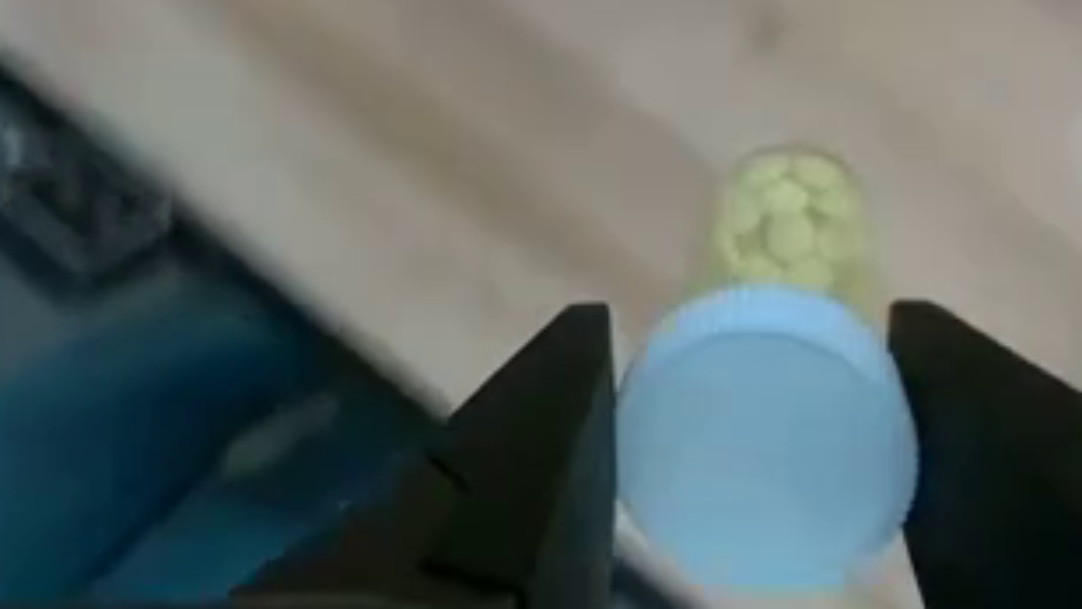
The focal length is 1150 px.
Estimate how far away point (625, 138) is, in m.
0.36
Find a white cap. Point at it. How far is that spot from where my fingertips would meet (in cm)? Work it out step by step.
Where the fingertips would meet: at (780, 364), depth ≈ 10.9 cm
White cap: at (765, 435), depth ≈ 9.5 cm
Ahead = object depth - fingertip depth = 9.5 - 10.9 = -1.4 cm
Right of the fingertips ≈ -0.3 cm
Down from the fingertips ≈ 0.4 cm
Straight-line distance = √(ahead² + right² + down²) = √((-1.4)² + (-0.3)² + 0.4²) = 1.5 cm
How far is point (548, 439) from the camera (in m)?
0.07
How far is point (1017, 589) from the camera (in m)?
0.08
